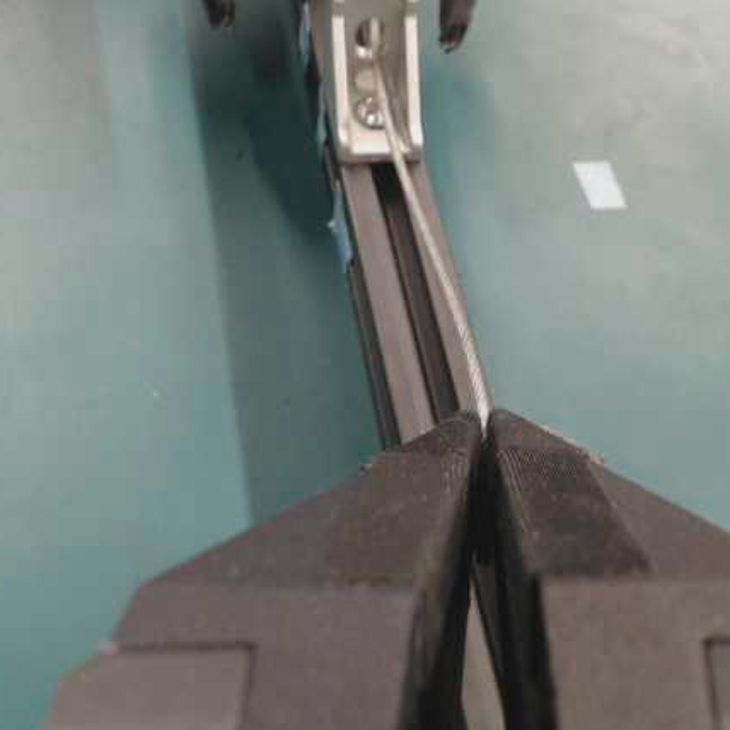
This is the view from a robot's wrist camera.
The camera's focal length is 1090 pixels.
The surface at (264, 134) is 0.0 centimetres above the table.
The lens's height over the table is 20.6 centimetres.
